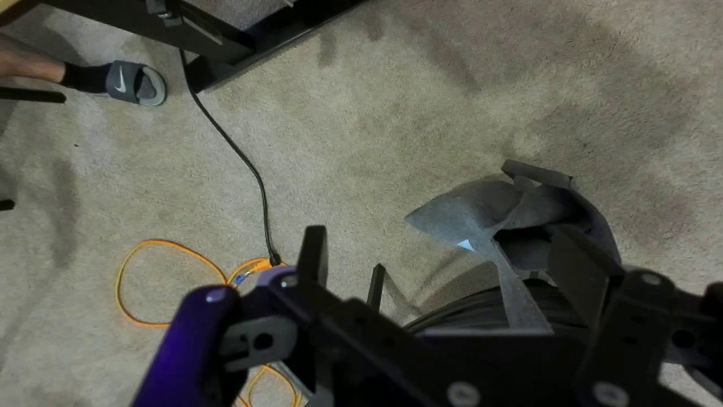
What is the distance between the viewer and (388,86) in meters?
1.118

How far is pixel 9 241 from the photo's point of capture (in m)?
1.434

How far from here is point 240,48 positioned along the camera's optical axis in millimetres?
1016

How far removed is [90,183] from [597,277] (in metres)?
1.543

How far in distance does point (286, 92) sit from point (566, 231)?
1.109 meters

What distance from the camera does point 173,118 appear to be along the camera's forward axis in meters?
1.248

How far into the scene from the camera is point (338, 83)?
114.1 cm

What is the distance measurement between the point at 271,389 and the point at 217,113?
0.868m

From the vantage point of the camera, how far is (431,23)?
107.7 centimetres

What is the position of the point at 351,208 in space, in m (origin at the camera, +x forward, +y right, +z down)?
(1.177, -0.038, 0.011)

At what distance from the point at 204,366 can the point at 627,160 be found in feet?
3.913

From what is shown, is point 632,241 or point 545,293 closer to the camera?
point 545,293

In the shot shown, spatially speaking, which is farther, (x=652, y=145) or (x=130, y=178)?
(x=130, y=178)

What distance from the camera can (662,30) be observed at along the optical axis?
99.3cm

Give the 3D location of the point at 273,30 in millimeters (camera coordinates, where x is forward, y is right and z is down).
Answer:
(1076, -237, -451)

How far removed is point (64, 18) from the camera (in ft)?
4.155

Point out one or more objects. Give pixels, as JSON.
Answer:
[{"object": "black cable", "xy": [263, 195]}]

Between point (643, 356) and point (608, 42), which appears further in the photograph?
point (608, 42)
